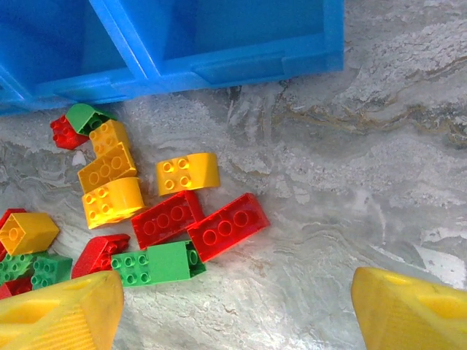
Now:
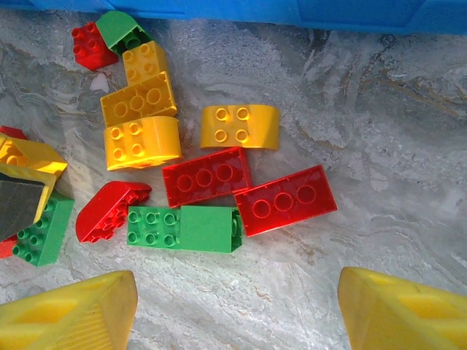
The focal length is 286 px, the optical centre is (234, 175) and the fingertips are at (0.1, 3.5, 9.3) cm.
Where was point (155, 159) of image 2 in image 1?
[123, 213]
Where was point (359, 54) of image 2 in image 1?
[266, 96]
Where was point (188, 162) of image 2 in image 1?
[148, 210]
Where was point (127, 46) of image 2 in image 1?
[92, 127]
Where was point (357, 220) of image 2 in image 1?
[291, 231]
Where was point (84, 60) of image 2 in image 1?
[63, 143]
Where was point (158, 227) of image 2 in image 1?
[135, 268]
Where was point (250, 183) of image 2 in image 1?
[200, 217]
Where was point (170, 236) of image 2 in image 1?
[145, 274]
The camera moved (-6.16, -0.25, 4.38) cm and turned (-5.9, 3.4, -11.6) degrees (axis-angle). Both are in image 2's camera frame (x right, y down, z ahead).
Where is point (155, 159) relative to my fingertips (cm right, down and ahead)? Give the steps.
Same point in image 1: (123, 213)
Lens distortion: small
Corrected for the turn = (123, 213) rotated by (5.9, -3.4, 11.6) degrees = (101, 159)
Parallax in x = 101 - 155 = -54 px
Pixels from centre = 101 - 234 = -133 px
Depth = (focal length * move right - pixels from centre * move ahead) / parallax = (286 * (-6.16) - (-133) * 4.38) / (-54) = (-1761.76 - (-582.54)) / (-54) = -1179.22 / (-54) = 21.8 cm
Right of the camera = (x - centre x) * depth / focal length = (155 - 234) * 21.8 / 286 = -6.0 cm
Down from the camera = (y - centre y) * depth / focal length = (159 - 175) * 21.8 / 286 = -1.2 cm
Offset = (right, down, depth) - fingertips = (-6.0, -1.2, 21.8) - (0.1, 3.5, 9.3) = (-6.1, -4.7, 12.5) cm
Between the fingers? no
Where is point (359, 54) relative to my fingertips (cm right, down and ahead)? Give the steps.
Same point in image 1: (266, 96)
Lens distortion: small
Corrected for the turn = (266, 96) rotated by (5.9, -3.4, 11.6) degrees = (268, 71)
Parallax in x = 268 - 359 = -91 px
Pixels from centre = 268 - 234 = 34 px
Depth = (focal length * move right - pixels from centre * move ahead) / parallax = (286 * (-6.16) - 34 * 4.38) / (-91) = (-1761.76 - 148.92) / (-91) = -1910.68 / (-91) = 21.0 cm
Right of the camera: about 9.3 cm
Down from the camera: about -9.0 cm
Offset = (right, down, depth) - fingertips = (9.3, -9.0, 21.0) - (0.1, 3.5, 9.3) = (9.2, -12.5, 11.7) cm
Between the fingers? no
